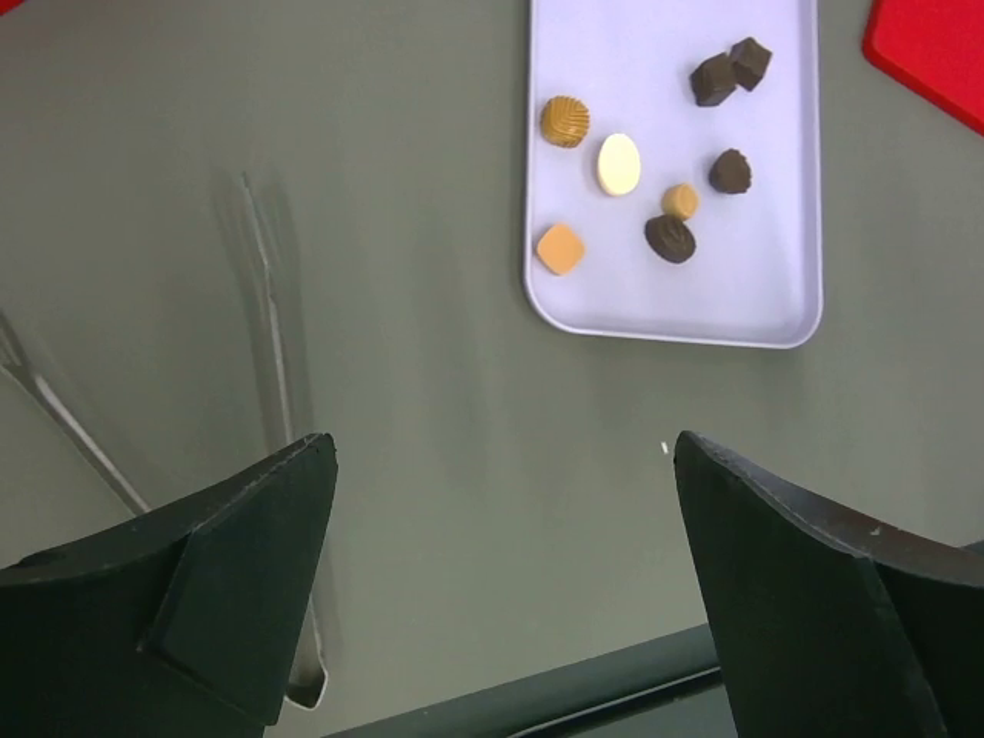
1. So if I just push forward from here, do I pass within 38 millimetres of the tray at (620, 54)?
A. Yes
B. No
B
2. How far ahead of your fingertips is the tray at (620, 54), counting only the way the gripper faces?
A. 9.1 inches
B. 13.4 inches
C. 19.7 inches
B
